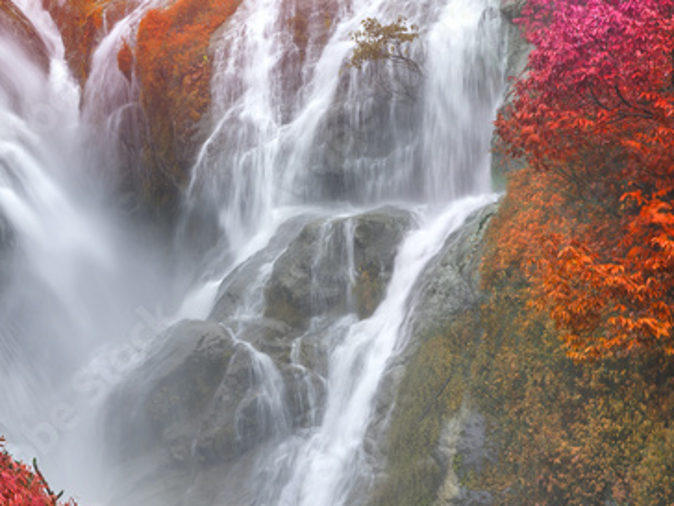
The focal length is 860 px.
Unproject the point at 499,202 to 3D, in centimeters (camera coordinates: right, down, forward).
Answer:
(235, -81, 1387)

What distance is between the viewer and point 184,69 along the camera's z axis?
19.7 m

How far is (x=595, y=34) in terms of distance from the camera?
8805 mm

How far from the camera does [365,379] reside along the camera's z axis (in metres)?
13.5

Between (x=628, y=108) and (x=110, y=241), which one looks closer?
(x=628, y=108)

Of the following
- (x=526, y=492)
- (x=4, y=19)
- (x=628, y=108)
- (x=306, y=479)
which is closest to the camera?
(x=628, y=108)

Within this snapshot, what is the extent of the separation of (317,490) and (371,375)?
1.88 m

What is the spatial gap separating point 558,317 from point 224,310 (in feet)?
26.1

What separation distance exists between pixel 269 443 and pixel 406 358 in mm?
2501

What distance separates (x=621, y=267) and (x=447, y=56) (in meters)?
9.90

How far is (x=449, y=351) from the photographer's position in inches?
496

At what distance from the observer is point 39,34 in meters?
24.2

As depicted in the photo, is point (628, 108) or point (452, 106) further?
point (452, 106)

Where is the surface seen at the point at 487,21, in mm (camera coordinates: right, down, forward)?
(2895, -4664, 17738)

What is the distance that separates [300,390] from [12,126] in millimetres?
10977

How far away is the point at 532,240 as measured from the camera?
11.8 m

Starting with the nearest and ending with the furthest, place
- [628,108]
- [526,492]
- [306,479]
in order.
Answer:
[628,108], [526,492], [306,479]

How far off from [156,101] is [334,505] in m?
11.1

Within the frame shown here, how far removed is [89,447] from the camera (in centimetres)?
1468

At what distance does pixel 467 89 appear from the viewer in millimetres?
17318

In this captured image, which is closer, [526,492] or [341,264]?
[526,492]

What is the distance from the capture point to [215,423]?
14.0m

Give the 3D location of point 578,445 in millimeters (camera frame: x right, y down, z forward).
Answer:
(2604, 2125, 10780)
